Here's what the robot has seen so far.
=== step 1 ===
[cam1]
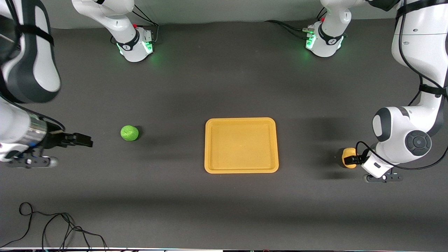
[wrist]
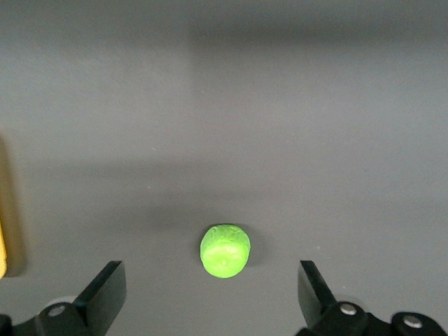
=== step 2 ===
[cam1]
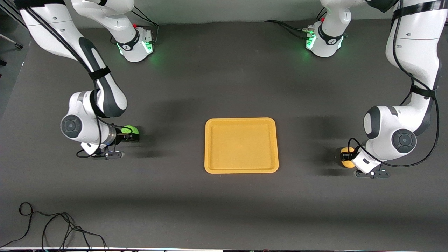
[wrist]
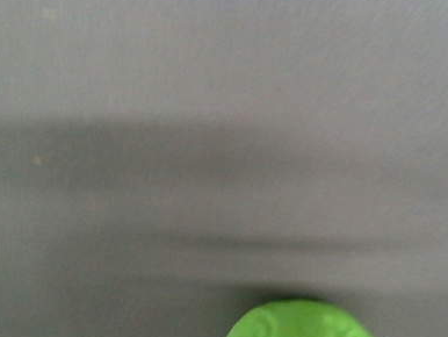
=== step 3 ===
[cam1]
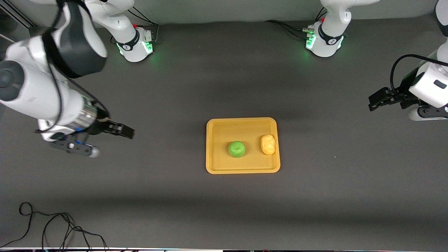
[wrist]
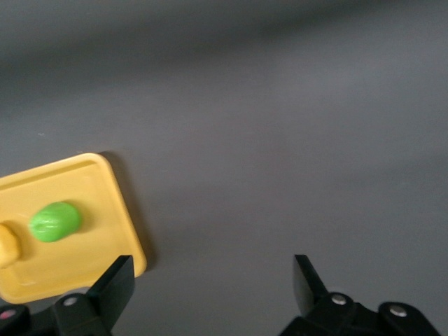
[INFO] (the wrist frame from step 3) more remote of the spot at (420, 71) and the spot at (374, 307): The spot at (374, 307)
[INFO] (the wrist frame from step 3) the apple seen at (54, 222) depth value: 48.9 centimetres
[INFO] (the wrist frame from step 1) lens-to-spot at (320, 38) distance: 41.2 centimetres
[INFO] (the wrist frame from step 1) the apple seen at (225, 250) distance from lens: 42.0 centimetres
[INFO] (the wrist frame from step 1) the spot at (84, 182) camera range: 48.0 centimetres
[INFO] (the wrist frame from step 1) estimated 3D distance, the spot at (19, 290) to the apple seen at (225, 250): 40.7 centimetres
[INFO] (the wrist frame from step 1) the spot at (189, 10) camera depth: 41.3 centimetres
